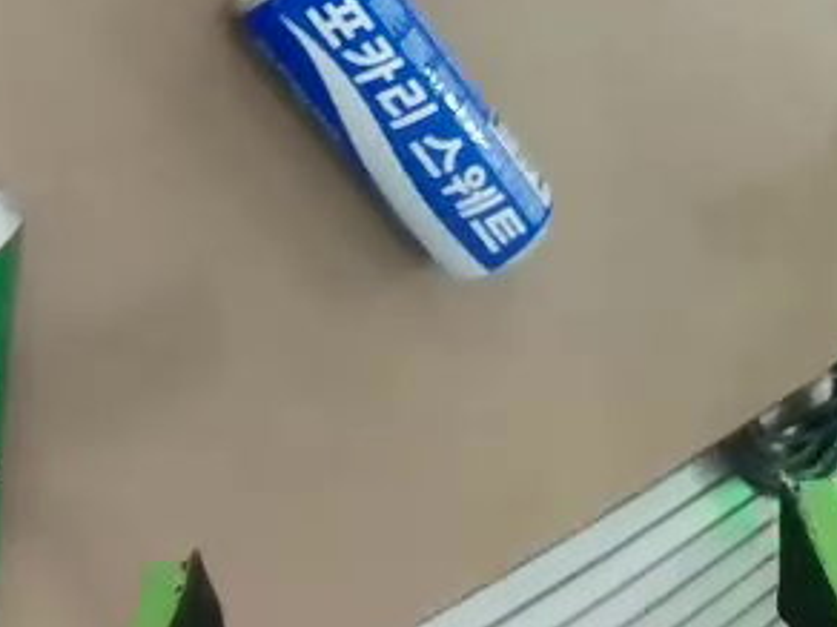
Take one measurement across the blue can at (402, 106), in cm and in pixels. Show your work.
True size ≈ 4.8 cm
Endpoints: (344, 150), (457, 66)
Size in pixels = √((457 − 344)² + (150 − 66)²) = 141 px
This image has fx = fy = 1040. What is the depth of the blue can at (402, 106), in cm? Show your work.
Distance = focal length × true size / size in pixels = 1040 × 4.8 / 141 = 35.4 cm
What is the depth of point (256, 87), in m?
0.368
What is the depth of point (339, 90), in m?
0.340
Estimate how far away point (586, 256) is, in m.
0.462
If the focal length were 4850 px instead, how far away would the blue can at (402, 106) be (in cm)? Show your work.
Distance = focal length × true size / size in pixels = 4850 × 4.8 / 141 = 165.1 cm
